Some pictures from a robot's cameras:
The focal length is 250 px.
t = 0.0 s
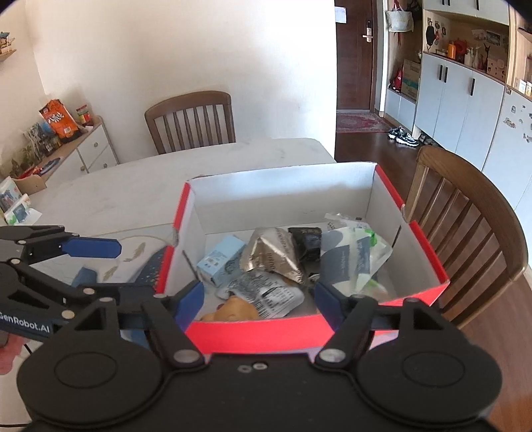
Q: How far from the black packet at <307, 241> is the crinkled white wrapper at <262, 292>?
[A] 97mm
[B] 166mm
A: [A] 97mm
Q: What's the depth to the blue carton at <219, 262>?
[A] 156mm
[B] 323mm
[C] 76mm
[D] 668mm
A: [B] 323mm
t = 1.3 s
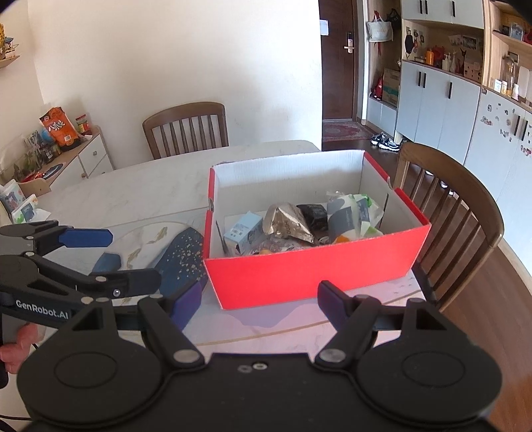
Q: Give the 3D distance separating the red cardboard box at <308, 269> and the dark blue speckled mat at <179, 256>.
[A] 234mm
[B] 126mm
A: [A] 234mm
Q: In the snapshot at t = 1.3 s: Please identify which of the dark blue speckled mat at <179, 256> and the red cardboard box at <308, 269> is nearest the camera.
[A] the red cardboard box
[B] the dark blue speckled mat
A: [A] the red cardboard box
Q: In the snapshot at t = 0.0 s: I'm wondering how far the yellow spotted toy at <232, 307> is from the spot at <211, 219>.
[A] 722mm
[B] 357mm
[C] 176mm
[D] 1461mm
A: [C] 176mm
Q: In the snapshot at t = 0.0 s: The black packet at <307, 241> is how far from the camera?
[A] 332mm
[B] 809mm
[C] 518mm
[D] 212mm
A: [A] 332mm
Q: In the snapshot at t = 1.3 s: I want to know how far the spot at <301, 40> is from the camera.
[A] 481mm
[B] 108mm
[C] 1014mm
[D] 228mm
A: [C] 1014mm
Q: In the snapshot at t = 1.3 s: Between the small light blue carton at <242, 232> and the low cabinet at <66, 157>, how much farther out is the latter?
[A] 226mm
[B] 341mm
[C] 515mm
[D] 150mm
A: [C] 515mm
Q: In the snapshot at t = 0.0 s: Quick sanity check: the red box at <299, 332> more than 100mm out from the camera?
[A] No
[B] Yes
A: [B] Yes
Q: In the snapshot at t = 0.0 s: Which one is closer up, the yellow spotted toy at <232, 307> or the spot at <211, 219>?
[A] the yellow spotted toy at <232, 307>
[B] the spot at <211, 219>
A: [A] the yellow spotted toy at <232, 307>
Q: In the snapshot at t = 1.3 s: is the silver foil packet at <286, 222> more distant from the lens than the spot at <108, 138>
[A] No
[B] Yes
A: [A] No
